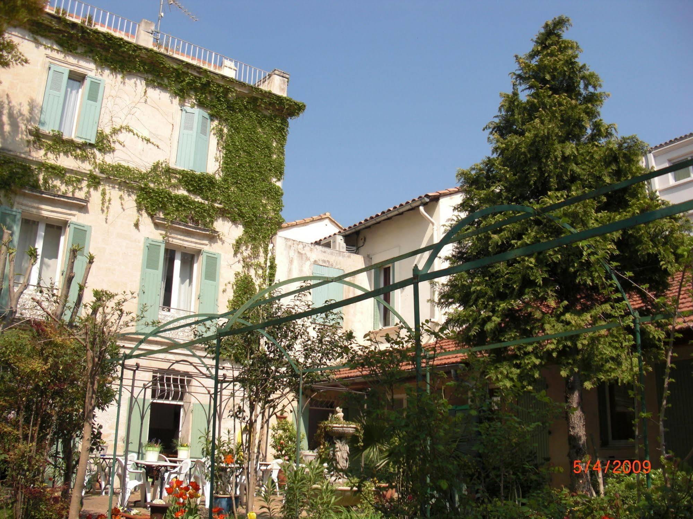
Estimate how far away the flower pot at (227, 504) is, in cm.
831.2
